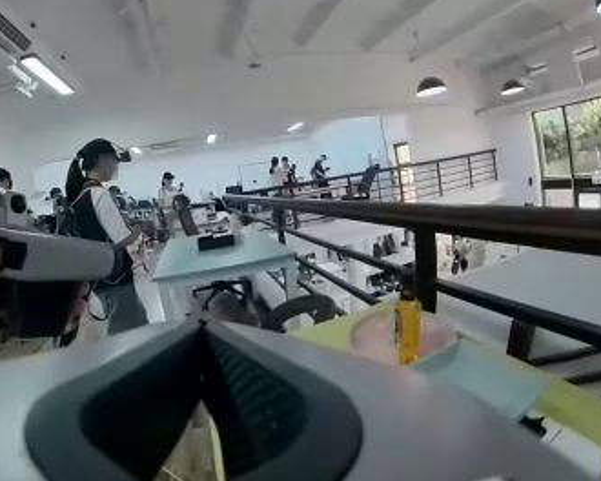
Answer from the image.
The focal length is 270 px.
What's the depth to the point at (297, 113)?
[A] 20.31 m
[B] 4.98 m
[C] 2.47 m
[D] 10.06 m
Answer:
B
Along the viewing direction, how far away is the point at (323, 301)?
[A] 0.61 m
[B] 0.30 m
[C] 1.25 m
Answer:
C
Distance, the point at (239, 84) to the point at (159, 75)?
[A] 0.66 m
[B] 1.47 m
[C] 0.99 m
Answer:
B
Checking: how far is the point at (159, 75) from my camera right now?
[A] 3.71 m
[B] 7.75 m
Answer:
A
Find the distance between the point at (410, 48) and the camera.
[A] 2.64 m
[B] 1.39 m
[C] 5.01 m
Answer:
C
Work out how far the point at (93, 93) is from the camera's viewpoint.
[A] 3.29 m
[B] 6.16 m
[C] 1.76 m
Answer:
A
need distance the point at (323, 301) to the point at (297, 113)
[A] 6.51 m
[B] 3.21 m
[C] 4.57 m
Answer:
C
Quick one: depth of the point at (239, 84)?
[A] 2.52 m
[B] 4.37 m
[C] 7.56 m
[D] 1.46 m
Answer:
B
